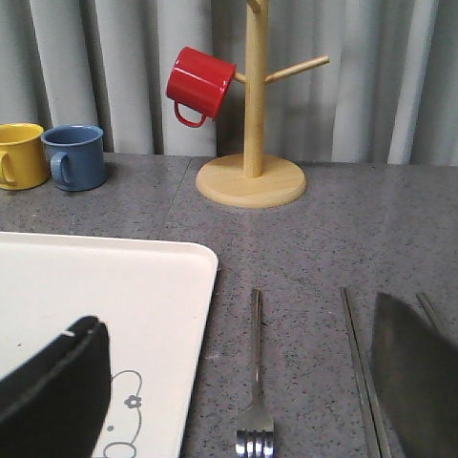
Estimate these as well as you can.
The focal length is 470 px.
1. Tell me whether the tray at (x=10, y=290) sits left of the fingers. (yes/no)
Yes.
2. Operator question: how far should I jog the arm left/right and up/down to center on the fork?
Right: 0.010 m / down: 0.168 m.
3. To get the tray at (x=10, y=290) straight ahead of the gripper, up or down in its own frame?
Down.
